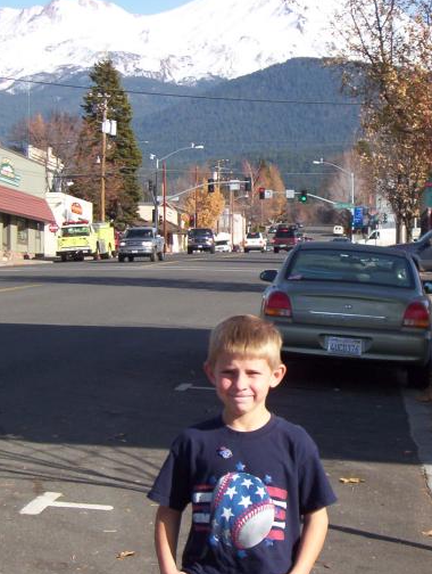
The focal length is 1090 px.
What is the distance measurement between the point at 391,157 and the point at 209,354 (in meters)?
35.1

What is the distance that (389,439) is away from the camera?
9.16 meters

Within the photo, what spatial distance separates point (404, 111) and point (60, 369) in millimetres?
11137

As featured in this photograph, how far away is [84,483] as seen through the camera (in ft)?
24.0

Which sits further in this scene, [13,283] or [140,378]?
[13,283]

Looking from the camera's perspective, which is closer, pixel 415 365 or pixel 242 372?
pixel 242 372

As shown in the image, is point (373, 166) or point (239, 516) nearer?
point (239, 516)

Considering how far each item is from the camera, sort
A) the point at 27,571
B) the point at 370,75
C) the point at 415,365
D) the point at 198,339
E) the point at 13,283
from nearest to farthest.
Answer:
the point at 27,571 → the point at 415,365 → the point at 198,339 → the point at 370,75 → the point at 13,283

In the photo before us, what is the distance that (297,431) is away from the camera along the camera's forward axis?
332cm

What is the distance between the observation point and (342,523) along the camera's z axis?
6.60 m

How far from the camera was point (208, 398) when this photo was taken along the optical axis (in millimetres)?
10765

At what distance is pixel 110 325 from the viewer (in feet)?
59.6

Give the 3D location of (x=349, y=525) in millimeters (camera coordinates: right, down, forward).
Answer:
(800, 1426, 6559)

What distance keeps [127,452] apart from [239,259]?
51.1m

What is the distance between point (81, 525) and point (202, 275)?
3085cm

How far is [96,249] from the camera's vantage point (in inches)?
2414

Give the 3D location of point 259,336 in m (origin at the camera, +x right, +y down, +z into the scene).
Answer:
(0.13, 0.15, 3.28)

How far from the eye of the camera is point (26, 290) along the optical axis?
26.7 m

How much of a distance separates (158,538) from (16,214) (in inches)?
2492

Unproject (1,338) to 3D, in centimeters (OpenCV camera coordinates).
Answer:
(-309, 74, 1582)

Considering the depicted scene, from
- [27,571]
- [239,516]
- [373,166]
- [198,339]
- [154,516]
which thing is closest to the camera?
[239,516]

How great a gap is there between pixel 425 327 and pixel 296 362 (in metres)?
2.52

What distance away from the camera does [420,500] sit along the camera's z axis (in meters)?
7.17
